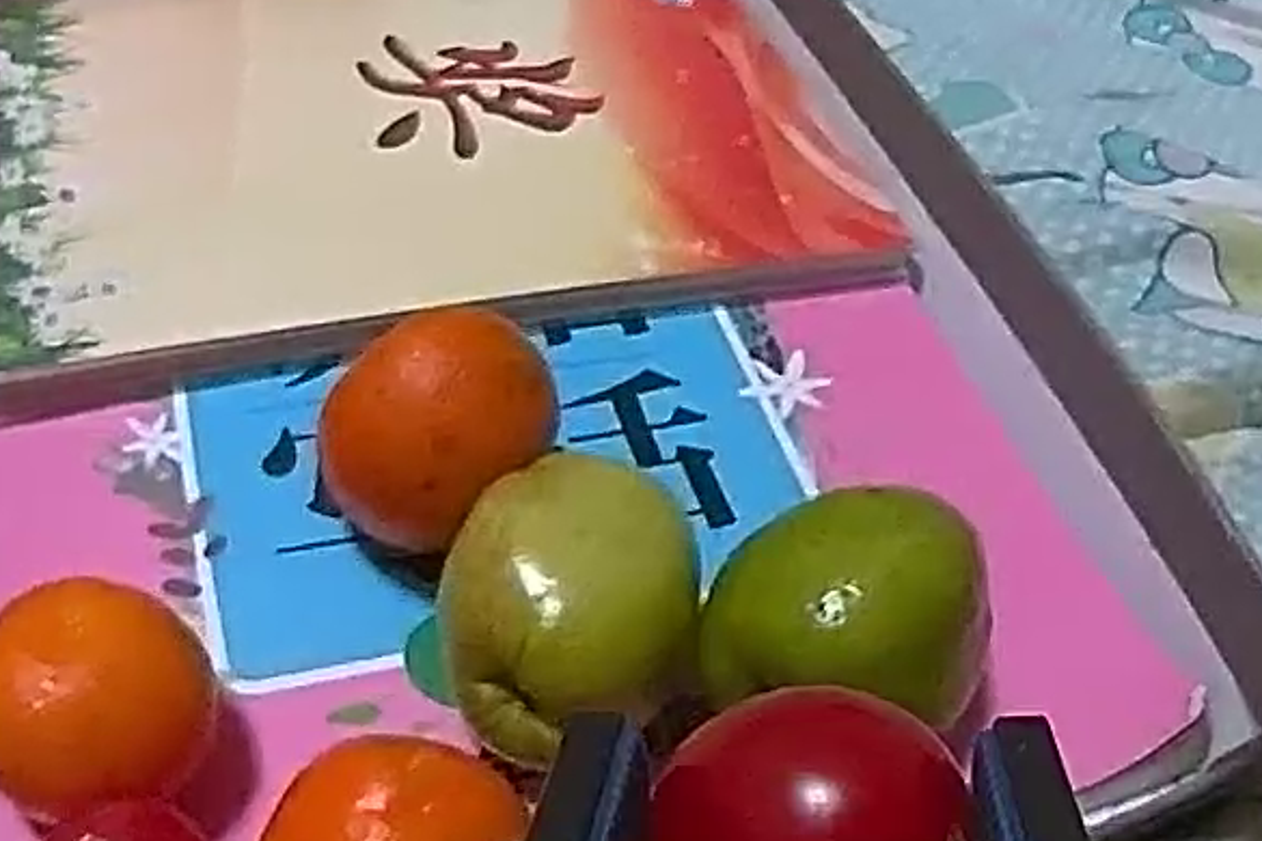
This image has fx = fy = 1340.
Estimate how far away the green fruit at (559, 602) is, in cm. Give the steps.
Physical size ≈ 4.1 cm
Edge pixels: (443, 657), (693, 540)
Size in pixels = sqrt((693 - 443)^2 + (657 - 540)^2) = 276 px
Distance = focal length * physical size / size in pixels = 1340 * 4.1 / 276 = 19.9 cm
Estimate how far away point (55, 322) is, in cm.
22.1
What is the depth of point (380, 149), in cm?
27.8
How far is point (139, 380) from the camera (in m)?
0.225
